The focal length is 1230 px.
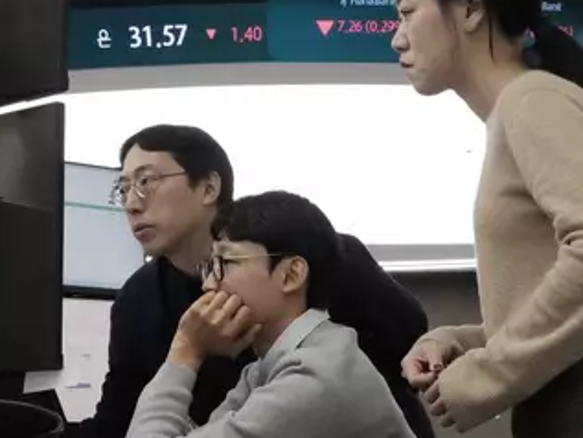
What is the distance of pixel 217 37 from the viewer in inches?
125

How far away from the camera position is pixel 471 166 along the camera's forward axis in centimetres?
439

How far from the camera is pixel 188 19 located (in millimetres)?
3160

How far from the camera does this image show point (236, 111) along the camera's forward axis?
3787mm

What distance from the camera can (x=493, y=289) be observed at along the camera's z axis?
1.22m

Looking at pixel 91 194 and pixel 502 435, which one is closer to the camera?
pixel 91 194

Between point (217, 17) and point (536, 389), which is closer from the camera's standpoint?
point (536, 389)

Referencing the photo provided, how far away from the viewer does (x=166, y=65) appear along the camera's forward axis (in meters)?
3.18

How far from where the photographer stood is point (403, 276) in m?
4.46

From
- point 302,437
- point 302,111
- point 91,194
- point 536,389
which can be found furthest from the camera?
point 302,111

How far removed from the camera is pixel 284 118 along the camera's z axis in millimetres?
3900

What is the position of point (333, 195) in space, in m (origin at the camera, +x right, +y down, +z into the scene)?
(0.16, -0.09, 4.58)

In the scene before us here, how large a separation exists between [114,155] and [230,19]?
119 cm

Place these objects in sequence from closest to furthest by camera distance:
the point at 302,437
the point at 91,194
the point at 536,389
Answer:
the point at 536,389 → the point at 302,437 → the point at 91,194

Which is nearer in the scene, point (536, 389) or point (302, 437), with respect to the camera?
point (536, 389)

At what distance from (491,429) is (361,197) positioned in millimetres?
1030

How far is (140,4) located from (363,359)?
1.76m

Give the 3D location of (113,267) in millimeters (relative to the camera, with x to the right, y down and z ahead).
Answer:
(-422, 115, 2923)

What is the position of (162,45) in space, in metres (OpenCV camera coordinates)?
(-0.33, -0.45, 3.17)

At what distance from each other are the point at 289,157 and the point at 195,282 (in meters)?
2.21

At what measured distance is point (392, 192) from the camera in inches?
180

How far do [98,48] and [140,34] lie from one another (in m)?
0.12

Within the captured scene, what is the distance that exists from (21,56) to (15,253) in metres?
0.21
